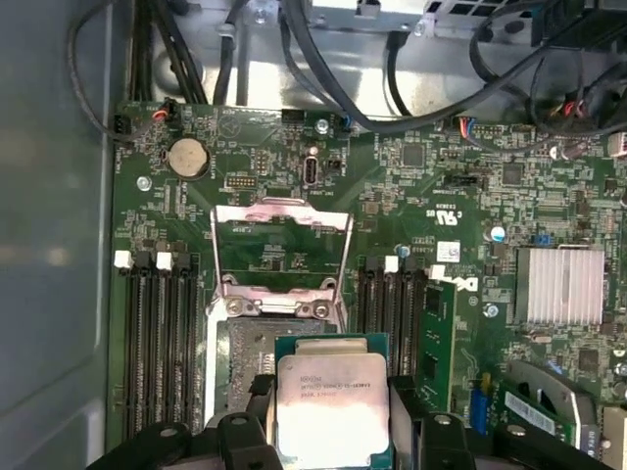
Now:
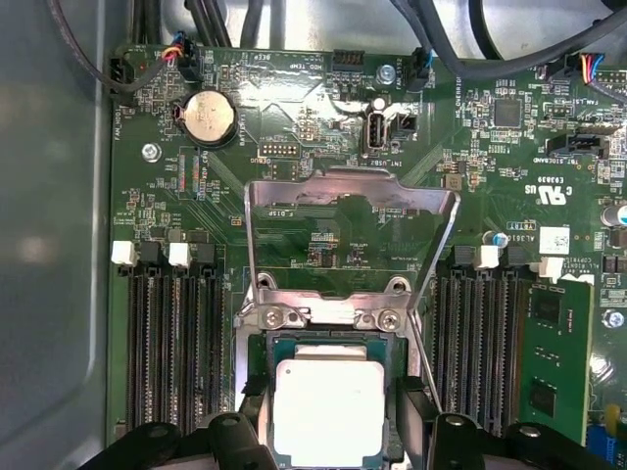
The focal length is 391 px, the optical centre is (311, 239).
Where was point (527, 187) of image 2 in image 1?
[428, 211]
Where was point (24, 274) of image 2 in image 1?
[56, 275]
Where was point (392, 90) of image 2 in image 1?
[326, 138]
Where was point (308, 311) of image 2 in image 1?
[260, 303]
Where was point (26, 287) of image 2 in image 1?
[57, 284]
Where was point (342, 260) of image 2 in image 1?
[288, 266]
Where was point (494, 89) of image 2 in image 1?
[403, 138]
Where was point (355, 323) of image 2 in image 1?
[296, 312]
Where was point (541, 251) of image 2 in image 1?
[438, 259]
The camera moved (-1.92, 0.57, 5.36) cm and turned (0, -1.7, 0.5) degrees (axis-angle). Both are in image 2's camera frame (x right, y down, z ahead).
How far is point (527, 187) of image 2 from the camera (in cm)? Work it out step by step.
Same point in image 1: (428, 211)
Lens distortion: small
With the camera's turn undone = (428, 211) rotated by (0, 1.7, -0.5) degrees = (441, 210)
Shift in x = 441 - 527 = -86 px
Pixels from centre = 441 - 311 = 130 px
Depth = (focal length × move right - pixels from centre × move ahead) / shift = (391 × (-1.92) - 130 × 5.36) / (-86) = (-750.72 - 696.8) / (-86) = -1447.52 / (-86) = 16.8 cm
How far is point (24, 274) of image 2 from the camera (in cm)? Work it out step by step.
Same point in image 1: (56, 275)
Lens distortion: small
With the camera's turn undone = (56, 275) rotated by (0, 1.7, -0.5) degrees = (73, 276)
Shift in x = 73 - 24 = 49 px
Pixels from centre = 73 - 311 = -238 px
Depth = (focal length × move right - pixels from centre × move ahead) / shift = (391 × (-1.92) - (-238) × 5.36) / 49 = (-750.72 - (-1275.68)) / 49 = 524.96 / 49 = 10.7 cm
